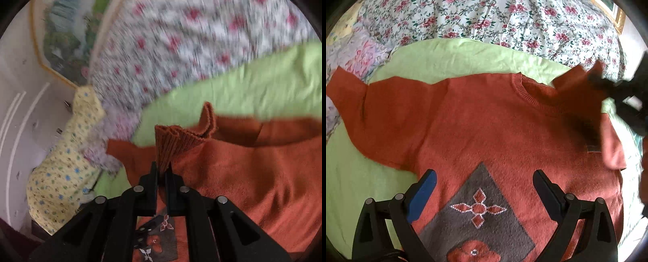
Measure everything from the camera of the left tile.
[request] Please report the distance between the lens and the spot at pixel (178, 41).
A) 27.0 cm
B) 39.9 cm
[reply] A
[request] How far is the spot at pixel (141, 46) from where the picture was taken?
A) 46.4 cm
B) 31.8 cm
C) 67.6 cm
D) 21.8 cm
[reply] B
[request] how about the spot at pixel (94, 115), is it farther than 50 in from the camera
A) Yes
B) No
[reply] B
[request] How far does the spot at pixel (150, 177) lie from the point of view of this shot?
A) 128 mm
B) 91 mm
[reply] B
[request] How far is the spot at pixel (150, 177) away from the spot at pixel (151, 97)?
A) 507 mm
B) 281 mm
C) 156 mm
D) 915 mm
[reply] A
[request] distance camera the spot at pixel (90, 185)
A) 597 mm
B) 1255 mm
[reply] A
